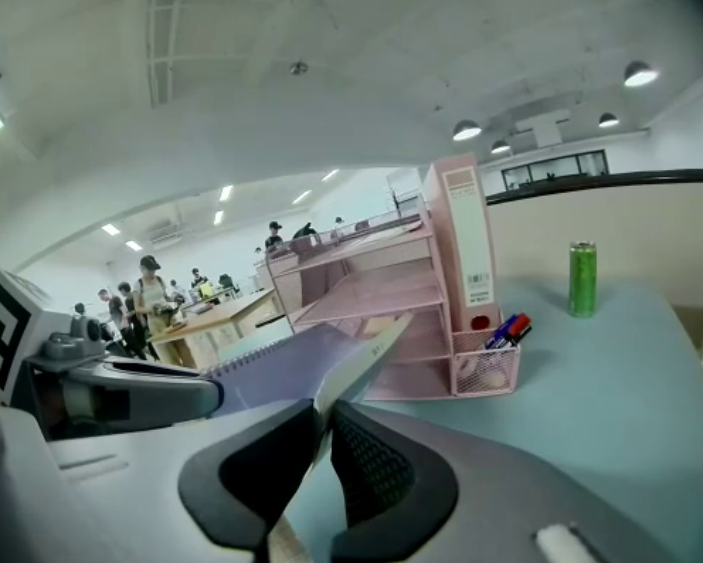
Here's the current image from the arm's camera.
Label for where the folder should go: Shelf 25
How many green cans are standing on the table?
There is one green can on the table.
Guess how far the spot at (339, 413) is from the lens. Report lengths in cm. Leave out the unit.
9
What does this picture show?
A gripper holds a thin pale item in front of a pink mesh desk organizer on a light blue-green table, with a green can to the right and people working in the room behind.
What's the camera depth reading for the pen basket located at (496, 358) in cm? Leave out the unit.
25
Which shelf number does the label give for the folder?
The label says the folder goes on shelf 25.
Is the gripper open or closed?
Closed on a thin item
Does the camera see the spot at (434, 124) from a shorter distance than the spot at (265, 114)? Answer yes or no.
No.
need distance the spot at (356, 143) to the pen basket located at (496, 358)
Report lengths in cm. Leave out the unit.
399
